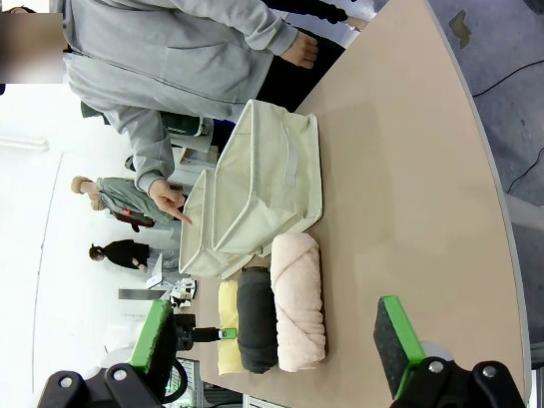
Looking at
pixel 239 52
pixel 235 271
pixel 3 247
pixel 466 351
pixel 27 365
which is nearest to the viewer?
pixel 466 351

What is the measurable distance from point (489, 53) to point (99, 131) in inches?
205.44

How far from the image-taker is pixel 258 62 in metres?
0.804

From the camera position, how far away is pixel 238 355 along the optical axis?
756 millimetres

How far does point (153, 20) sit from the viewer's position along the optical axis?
65.4 cm

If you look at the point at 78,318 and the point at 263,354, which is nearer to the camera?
the point at 263,354

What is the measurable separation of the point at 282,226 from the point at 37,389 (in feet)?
15.013

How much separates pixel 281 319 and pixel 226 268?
451 millimetres

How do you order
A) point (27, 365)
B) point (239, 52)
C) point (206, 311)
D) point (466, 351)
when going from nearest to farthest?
1. point (466, 351)
2. point (239, 52)
3. point (206, 311)
4. point (27, 365)

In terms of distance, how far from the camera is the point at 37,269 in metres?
4.118

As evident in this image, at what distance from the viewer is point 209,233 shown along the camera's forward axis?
81.6 cm

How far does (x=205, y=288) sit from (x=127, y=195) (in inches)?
66.90

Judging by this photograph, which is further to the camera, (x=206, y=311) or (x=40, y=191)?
(x=40, y=191)

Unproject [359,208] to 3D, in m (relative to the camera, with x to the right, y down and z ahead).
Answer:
(0.127, 0.007, 0.512)

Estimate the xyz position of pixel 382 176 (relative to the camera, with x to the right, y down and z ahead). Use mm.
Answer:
(149, -38, 472)

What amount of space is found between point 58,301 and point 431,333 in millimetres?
4899

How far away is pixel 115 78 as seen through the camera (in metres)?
0.741

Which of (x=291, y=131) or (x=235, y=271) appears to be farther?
(x=235, y=271)

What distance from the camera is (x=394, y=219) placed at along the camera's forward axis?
0.438 metres

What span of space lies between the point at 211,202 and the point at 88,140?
17.131 ft

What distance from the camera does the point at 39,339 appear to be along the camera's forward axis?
369.7cm

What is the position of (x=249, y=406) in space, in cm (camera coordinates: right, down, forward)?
(-8.2, 68.7, 109.5)

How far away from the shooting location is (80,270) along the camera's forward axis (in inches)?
173.57
